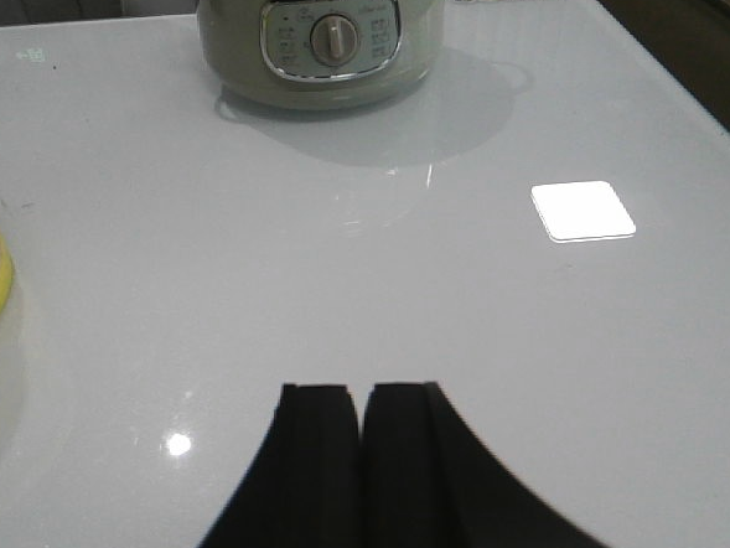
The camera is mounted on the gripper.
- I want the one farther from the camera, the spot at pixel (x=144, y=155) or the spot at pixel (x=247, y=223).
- the spot at pixel (x=144, y=155)
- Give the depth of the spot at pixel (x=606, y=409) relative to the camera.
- around 35 centimetres
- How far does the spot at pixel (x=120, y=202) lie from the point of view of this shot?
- around 50 centimetres
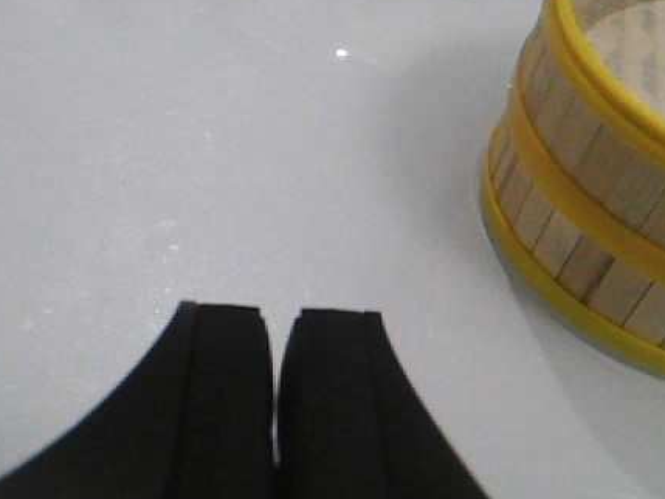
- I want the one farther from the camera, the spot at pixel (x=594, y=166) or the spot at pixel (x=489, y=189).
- the spot at pixel (x=489, y=189)
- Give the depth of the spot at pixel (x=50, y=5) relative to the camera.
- around 50 centimetres
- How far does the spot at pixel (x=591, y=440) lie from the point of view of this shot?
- around 35 centimetres
